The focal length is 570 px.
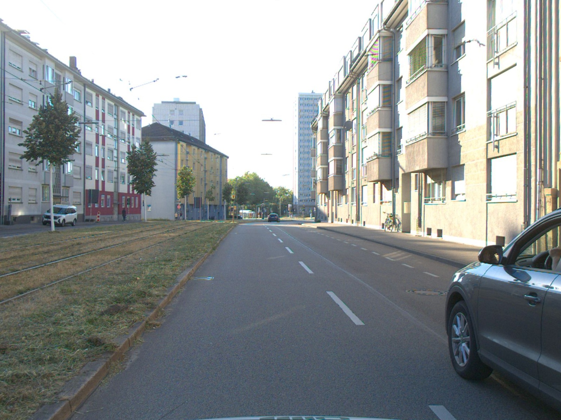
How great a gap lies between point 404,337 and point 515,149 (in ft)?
43.3

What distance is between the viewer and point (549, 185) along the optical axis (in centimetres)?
1619

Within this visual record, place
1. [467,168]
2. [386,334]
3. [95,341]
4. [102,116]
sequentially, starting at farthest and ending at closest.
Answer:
1. [102,116]
2. [467,168]
3. [386,334]
4. [95,341]

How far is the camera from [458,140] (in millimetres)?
23044

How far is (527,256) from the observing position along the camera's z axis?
408 cm

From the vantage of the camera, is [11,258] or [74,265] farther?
[11,258]

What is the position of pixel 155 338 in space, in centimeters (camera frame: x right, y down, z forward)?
(-147, 145, 668)

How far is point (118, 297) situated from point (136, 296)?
340 millimetres

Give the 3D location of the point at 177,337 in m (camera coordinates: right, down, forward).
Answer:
(-1.21, 1.44, 6.68)

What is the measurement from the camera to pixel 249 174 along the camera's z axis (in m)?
73.8

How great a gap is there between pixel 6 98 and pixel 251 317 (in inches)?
1806

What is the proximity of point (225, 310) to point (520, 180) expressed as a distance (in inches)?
502

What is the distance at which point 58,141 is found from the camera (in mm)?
30465

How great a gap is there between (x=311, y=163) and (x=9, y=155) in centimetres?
4137

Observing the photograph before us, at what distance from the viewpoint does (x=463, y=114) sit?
75.6 ft

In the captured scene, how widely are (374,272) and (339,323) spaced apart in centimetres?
606

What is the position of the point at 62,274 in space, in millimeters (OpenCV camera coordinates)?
(-4789, 1347, 12375)

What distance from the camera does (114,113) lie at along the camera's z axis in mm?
75698

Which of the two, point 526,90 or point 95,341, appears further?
point 526,90

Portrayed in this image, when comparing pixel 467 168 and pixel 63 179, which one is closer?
pixel 467 168

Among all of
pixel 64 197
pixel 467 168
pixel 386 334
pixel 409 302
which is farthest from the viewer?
pixel 64 197

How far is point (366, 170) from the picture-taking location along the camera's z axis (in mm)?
42328

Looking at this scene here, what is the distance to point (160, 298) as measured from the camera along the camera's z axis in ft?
28.9
